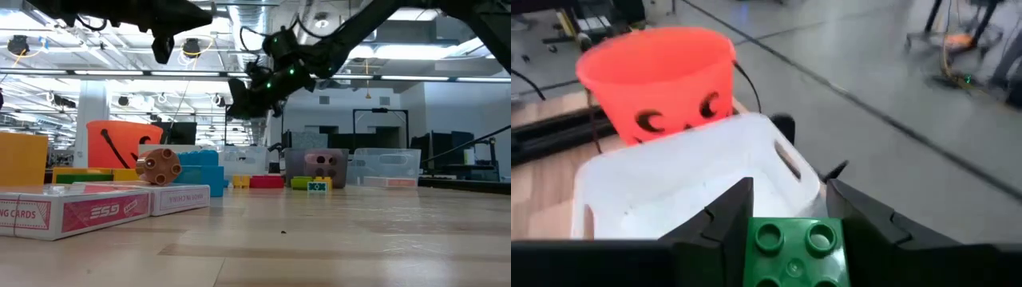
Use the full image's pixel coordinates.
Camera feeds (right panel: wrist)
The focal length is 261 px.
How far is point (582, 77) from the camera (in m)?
0.256
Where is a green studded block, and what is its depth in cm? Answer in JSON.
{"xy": [795, 247], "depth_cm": 8.3}
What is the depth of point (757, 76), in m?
2.397
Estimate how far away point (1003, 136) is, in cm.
169.9
